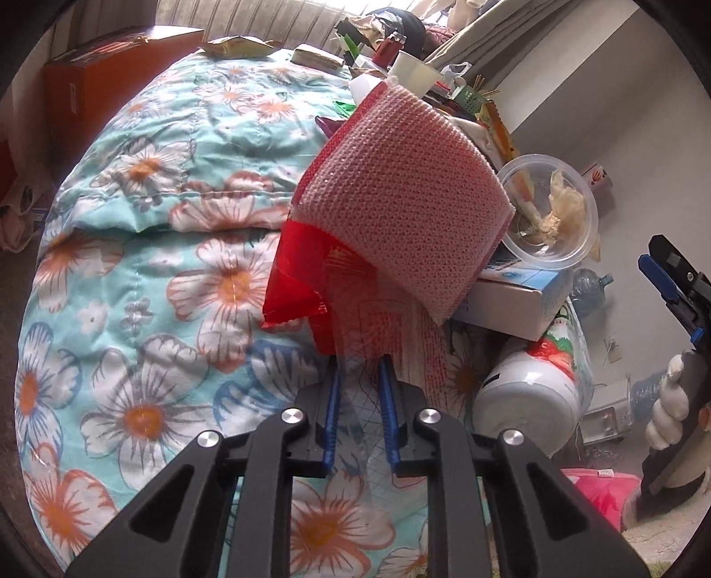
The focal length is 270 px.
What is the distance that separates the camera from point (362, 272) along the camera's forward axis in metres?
0.121

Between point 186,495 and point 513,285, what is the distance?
164mm

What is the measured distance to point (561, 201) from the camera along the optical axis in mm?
175

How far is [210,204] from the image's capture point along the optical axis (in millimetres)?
128

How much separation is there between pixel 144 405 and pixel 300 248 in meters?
0.092

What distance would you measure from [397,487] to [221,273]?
0.134 metres

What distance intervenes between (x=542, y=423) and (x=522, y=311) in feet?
0.204

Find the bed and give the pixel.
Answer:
(146, 249)

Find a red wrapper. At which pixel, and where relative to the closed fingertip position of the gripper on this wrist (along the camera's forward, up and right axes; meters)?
(302,276), offset (-0.024, 0.044, -0.021)

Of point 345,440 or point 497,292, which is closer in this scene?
point 345,440

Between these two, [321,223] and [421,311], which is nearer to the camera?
[321,223]

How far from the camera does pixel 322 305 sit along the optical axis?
0.368 feet

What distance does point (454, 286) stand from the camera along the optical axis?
0.136 metres

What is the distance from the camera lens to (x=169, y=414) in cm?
8.4

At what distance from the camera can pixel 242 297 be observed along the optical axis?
0.394 ft

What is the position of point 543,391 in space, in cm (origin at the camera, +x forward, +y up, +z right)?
(10.4, -4.4, 9.0)

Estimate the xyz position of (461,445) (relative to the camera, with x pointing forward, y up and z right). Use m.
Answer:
(0.063, -0.040, 0.029)

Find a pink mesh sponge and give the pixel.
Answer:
[409,200]

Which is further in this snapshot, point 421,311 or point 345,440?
point 421,311

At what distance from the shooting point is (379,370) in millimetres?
115
